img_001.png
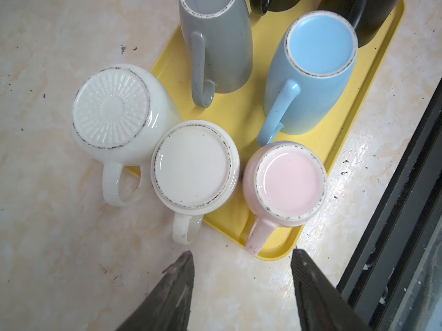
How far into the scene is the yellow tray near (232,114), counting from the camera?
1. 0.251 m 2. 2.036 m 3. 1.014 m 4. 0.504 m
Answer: 1. 0.251 m
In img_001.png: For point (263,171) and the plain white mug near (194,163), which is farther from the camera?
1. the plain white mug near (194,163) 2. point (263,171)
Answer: 1. the plain white mug near (194,163)
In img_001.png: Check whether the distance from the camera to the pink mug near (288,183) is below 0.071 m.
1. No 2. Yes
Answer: 1. No
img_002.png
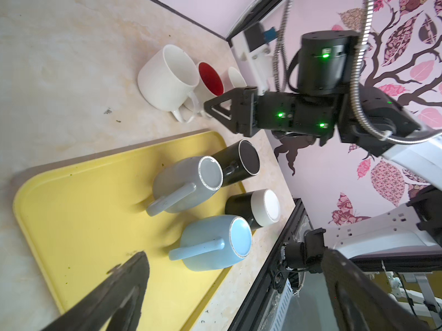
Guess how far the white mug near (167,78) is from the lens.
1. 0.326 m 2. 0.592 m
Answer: 1. 0.326 m
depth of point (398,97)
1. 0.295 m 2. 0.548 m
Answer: 2. 0.548 m
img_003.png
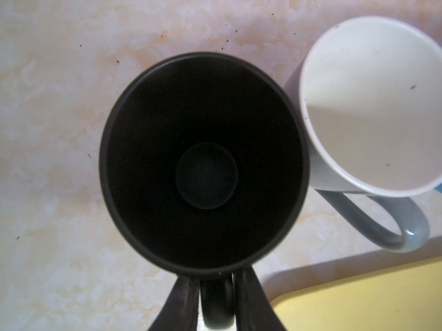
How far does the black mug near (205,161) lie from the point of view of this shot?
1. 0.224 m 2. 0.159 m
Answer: 2. 0.159 m
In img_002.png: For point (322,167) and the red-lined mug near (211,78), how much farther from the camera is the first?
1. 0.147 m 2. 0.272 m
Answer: 2. 0.272 m
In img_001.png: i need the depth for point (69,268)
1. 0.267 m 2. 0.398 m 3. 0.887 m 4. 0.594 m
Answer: 1. 0.267 m
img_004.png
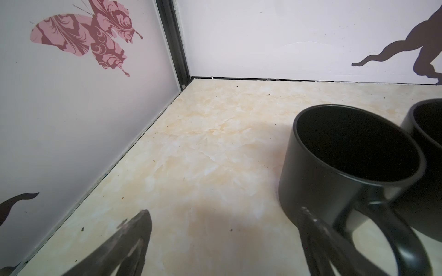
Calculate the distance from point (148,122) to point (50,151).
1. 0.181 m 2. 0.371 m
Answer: 1. 0.181 m
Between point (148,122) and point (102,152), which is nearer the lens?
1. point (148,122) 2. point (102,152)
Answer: 2. point (102,152)
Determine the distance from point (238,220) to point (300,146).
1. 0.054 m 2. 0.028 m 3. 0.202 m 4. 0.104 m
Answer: 4. 0.104 m
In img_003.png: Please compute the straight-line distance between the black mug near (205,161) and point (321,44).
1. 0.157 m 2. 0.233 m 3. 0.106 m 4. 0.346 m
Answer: 3. 0.106 m
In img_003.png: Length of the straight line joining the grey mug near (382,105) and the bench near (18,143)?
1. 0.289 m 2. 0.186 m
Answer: 1. 0.289 m
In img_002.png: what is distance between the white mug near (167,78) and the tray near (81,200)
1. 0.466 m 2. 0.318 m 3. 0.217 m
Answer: 3. 0.217 m
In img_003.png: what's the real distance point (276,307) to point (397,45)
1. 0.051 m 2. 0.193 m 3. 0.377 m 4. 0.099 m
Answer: 2. 0.193 m
